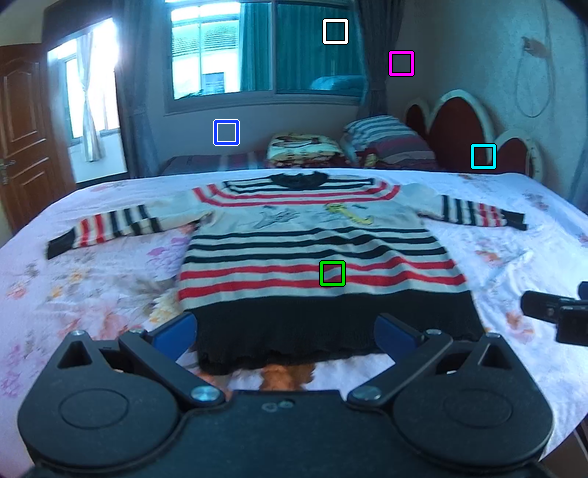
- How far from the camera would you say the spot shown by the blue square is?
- 6.3 feet
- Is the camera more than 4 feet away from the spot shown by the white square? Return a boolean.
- true
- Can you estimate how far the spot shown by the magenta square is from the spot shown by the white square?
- 4.0 feet
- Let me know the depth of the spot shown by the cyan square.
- 4.1 feet
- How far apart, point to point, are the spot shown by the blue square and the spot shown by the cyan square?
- 6.0 feet
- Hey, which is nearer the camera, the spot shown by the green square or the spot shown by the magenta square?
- the spot shown by the green square
